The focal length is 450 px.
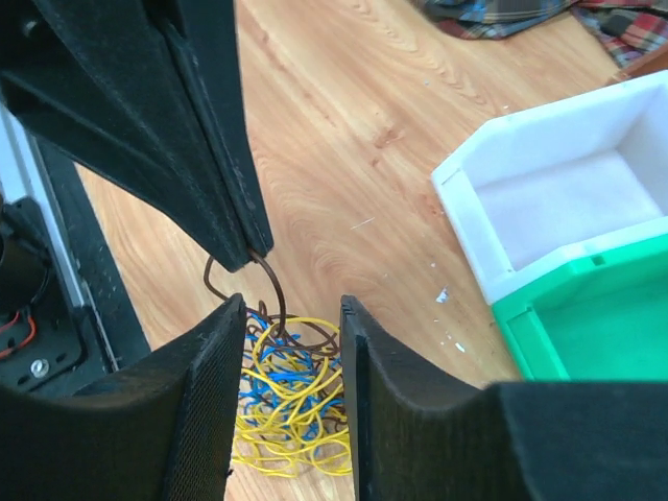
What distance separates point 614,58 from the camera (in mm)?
451

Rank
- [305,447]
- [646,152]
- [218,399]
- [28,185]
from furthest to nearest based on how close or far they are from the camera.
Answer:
[28,185]
[646,152]
[305,447]
[218,399]

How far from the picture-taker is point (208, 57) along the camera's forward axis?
3.90 inches

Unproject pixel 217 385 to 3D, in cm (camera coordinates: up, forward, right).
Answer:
(-3.1, 10.1, -2.7)

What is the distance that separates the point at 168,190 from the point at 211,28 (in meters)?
0.050

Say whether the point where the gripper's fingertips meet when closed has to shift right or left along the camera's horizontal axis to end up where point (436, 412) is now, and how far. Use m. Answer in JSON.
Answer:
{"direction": "right", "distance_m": 0.023}

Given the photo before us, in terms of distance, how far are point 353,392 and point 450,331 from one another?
26.3cm

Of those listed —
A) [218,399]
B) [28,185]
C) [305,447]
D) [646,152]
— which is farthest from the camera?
[28,185]

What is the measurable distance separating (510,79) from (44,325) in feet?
1.634

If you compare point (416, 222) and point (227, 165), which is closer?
point (227, 165)

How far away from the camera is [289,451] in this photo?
1.063 ft

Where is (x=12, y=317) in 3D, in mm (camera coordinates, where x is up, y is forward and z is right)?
(-60, 380, -285)

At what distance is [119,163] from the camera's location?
13.1 cm

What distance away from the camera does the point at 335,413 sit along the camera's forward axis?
32.2 centimetres

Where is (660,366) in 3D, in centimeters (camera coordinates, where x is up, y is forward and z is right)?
(-8.2, 32.4, 22.9)

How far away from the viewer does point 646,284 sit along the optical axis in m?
0.350

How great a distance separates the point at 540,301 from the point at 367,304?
0.127 m

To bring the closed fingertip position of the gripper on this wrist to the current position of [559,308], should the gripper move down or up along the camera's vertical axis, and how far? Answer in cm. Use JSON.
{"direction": "down", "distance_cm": 2.5}

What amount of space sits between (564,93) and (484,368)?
0.929 ft

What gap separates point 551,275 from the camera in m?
0.292

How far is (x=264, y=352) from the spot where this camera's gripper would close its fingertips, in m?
0.219

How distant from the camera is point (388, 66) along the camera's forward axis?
1.579ft

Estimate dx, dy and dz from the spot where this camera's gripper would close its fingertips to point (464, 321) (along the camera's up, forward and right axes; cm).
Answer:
(-3.7, 20.5, 11.5)

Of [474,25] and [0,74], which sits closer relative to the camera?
[0,74]

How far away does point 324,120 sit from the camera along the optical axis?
1.503 feet
